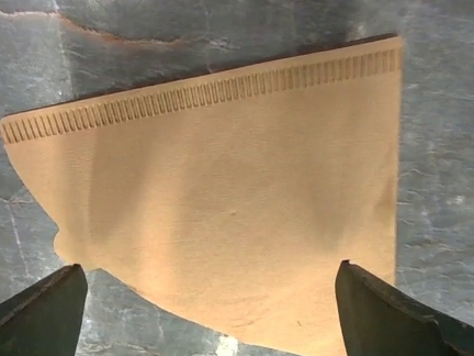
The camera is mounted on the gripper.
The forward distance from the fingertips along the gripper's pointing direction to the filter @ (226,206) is 18 millimetres.
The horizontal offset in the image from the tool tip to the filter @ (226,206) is 5 millimetres right.
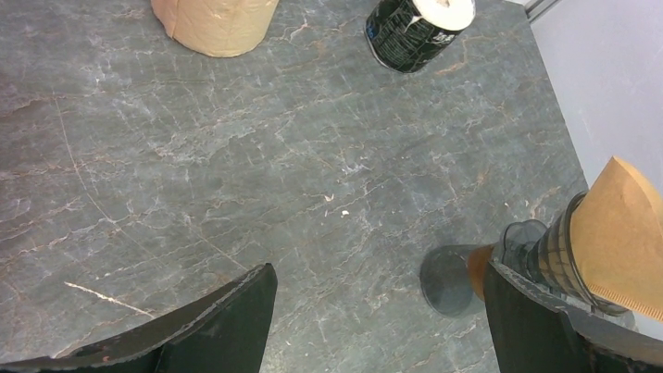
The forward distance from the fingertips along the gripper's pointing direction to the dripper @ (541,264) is 113 millimetres.
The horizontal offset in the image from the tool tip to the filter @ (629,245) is 181 millimetres right.
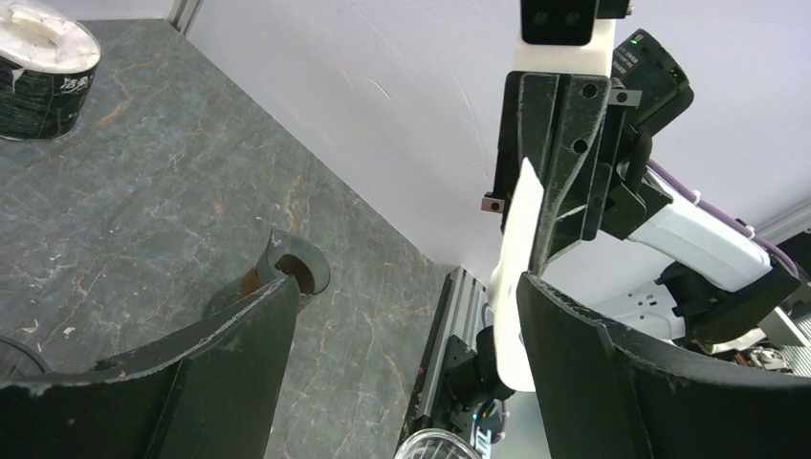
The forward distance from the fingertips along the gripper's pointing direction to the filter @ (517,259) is 25 millimetres.
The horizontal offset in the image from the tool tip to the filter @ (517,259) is 48 millimetres right.
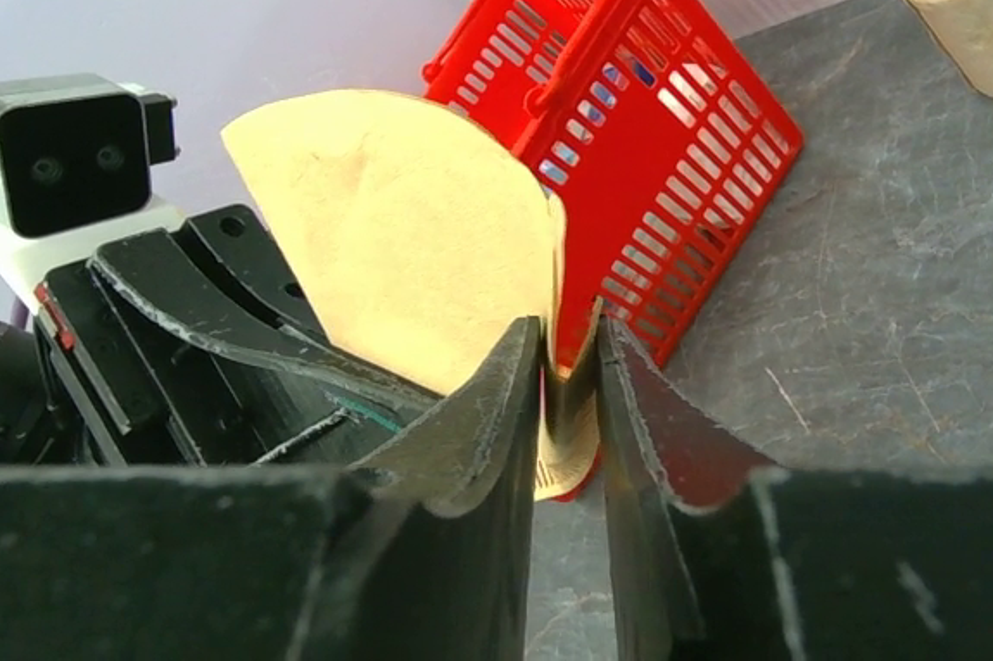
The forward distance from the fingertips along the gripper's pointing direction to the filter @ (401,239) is 30 millimetres.
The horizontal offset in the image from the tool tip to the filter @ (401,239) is 38 millimetres left.
